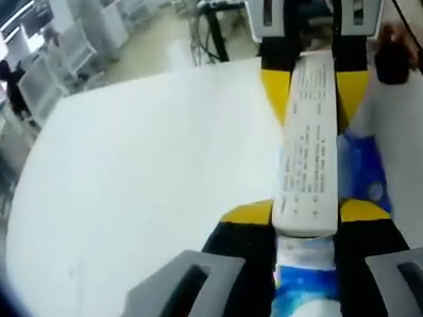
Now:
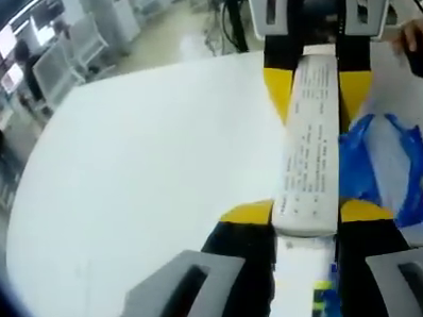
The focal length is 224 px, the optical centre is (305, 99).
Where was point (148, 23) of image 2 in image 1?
[136, 29]
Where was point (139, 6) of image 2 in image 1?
[127, 12]
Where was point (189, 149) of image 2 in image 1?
[165, 158]
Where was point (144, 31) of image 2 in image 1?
[132, 37]
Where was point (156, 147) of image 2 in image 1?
[137, 156]
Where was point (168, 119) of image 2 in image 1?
[148, 130]
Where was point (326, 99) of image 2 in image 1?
moved
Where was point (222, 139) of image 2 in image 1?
[194, 149]
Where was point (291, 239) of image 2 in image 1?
on the gripper
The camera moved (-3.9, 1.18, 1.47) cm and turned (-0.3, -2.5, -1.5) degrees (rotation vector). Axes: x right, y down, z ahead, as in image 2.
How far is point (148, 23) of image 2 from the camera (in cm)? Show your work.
Match in image 1: (136, 29)
Lens distortion: too large to triangulate
Depth: about 317.4 cm
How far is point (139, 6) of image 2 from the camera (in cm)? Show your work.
Match in image 1: (127, 12)
Lens distortion: too large to triangulate
Depth: about 293.7 cm
